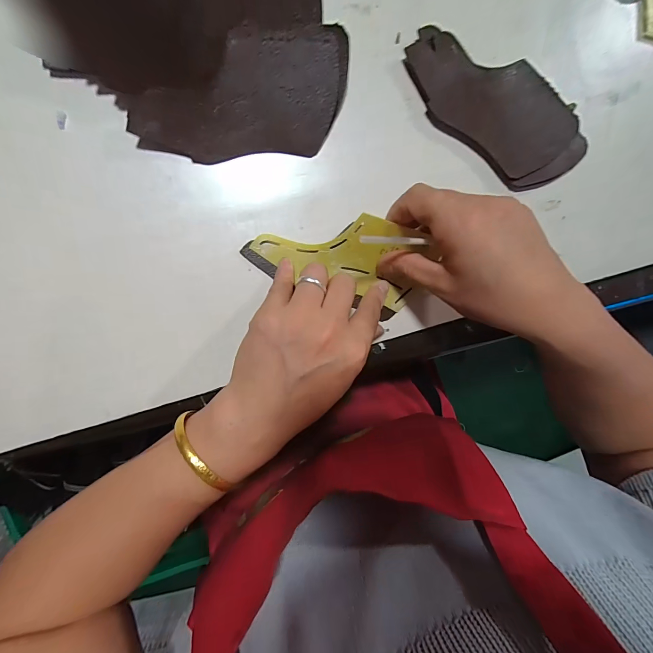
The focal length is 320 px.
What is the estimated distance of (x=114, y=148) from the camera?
0.788 feet

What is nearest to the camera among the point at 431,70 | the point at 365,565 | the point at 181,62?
the point at 365,565

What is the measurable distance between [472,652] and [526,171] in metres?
0.320

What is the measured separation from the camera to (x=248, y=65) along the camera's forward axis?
0.227 metres

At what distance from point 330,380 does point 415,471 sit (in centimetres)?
7.3

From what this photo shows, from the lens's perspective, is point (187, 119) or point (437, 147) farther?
point (437, 147)

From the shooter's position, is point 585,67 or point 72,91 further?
point 585,67

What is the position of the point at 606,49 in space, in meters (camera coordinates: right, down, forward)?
(0.238, -0.236, 0.274)

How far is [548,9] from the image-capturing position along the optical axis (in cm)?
26.9

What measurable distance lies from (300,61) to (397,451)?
0.280 metres

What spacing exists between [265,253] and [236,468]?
6.21 inches

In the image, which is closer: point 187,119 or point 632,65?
point 187,119

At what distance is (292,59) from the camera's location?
231 millimetres

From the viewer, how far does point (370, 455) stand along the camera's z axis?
0.675 ft

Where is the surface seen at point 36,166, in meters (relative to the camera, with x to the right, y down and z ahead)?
(-0.211, -0.116, 0.234)

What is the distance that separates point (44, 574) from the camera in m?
0.197

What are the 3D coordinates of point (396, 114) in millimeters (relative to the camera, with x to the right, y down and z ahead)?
(58, -175, 267)

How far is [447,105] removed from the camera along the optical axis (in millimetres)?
259

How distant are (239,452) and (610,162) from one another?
1.287 feet

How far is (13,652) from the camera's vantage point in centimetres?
17.4

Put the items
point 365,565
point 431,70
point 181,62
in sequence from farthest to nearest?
point 431,70 → point 181,62 → point 365,565

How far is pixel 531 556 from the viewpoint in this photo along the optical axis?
6.24 inches

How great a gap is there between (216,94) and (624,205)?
1.178ft
